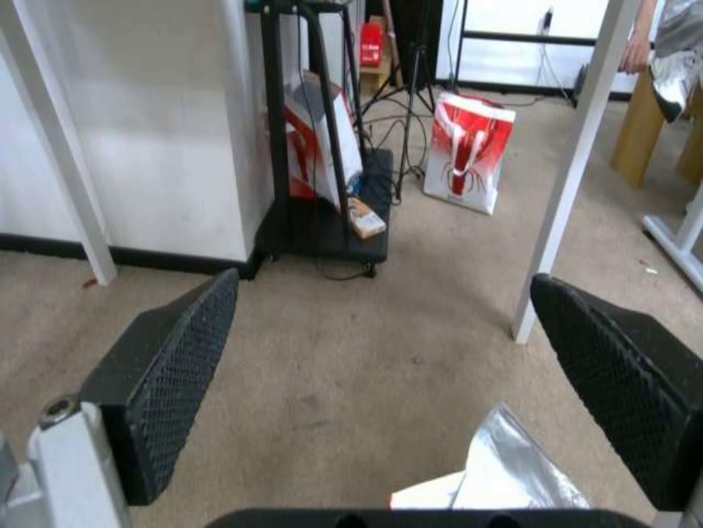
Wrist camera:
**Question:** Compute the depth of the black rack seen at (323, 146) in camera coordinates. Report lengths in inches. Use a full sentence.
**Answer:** The black rack seen at (323, 146) appears at a camera distance of 41.4 in.

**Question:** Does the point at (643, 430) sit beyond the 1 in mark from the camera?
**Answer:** yes

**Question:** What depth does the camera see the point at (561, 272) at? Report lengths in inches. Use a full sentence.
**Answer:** In this image, the depth of the point at (561, 272) is roughly 46.8 in.

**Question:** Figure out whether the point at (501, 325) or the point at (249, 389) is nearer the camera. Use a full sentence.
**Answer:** Comparing how far the point at (249, 389) and the point at (501, 325) are from the camera, the nearer is the point at (249, 389).

